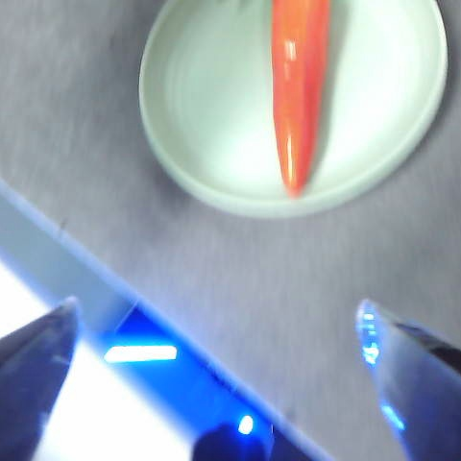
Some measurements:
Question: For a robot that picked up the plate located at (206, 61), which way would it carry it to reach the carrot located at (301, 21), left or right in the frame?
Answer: Right.

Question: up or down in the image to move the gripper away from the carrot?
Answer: Down.

